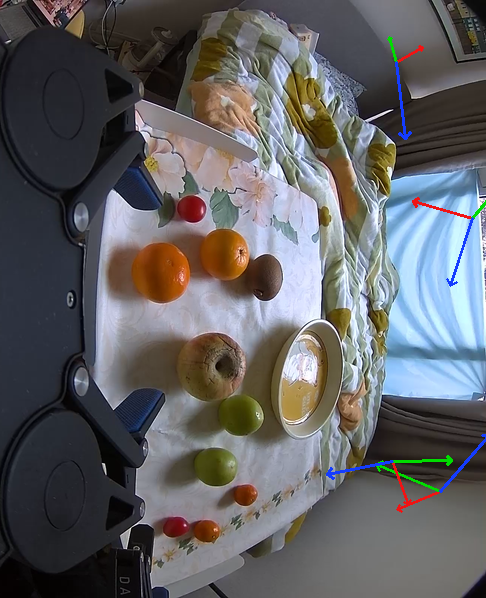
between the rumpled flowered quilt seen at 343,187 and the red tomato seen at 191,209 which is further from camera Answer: rumpled flowered quilt
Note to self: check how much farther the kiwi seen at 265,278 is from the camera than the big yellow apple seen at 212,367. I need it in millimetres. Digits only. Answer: 81
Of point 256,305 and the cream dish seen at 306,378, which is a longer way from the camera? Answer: cream dish seen at 306,378
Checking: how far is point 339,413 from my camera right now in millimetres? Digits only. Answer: 922
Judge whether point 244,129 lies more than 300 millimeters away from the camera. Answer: Yes
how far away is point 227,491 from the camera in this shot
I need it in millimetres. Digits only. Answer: 336
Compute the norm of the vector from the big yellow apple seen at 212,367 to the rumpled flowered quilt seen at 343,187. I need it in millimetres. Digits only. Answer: 891
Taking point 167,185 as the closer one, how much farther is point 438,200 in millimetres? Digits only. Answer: 883
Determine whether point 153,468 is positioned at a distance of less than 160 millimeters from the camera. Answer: No
